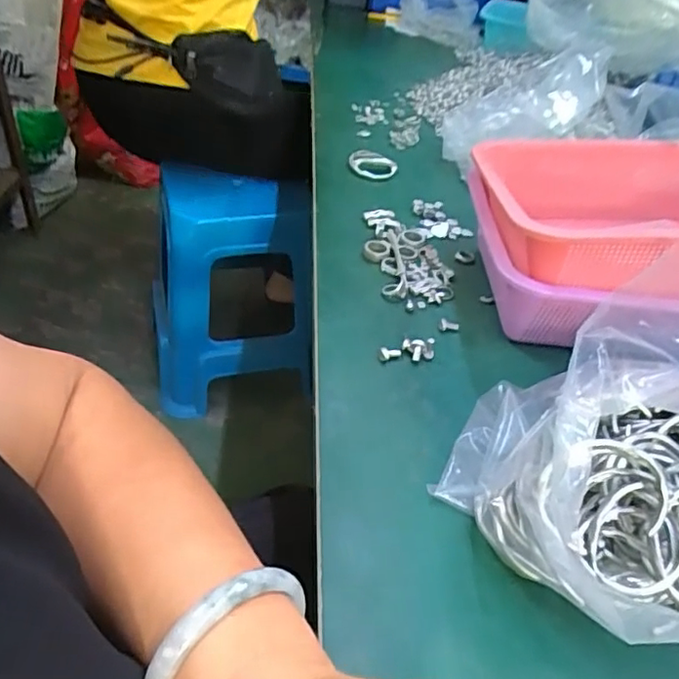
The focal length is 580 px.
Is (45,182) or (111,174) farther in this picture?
(111,174)

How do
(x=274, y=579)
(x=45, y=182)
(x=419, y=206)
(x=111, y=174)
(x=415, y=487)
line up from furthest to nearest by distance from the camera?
(x=111, y=174) → (x=45, y=182) → (x=419, y=206) → (x=415, y=487) → (x=274, y=579)

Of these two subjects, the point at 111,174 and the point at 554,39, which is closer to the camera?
the point at 554,39

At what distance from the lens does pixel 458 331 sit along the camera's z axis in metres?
0.51

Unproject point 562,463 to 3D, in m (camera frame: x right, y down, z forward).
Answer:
(0.117, 0.065, 0.300)

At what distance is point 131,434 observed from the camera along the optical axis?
0.913 ft

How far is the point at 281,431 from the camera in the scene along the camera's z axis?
133.4cm

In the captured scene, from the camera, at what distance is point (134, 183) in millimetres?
1995

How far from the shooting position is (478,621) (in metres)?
0.32

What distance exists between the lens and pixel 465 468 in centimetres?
39.2

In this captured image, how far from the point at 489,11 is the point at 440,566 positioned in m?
1.25

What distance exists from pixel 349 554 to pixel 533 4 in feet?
3.66

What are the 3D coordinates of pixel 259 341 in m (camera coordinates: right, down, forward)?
(-0.176, 0.006, 1.262)

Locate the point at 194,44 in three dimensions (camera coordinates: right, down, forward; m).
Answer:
(-0.236, -0.482, 0.954)

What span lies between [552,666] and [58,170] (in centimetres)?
184.2

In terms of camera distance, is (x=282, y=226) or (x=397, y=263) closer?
(x=397, y=263)

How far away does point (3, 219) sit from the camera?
1.66m

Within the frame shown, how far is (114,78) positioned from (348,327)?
765 mm

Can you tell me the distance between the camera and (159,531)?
0.761ft

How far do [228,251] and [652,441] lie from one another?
917 mm

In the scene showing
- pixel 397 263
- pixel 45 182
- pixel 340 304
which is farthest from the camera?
pixel 45 182

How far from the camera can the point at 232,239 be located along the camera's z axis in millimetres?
1118

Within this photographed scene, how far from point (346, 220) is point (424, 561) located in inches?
15.71
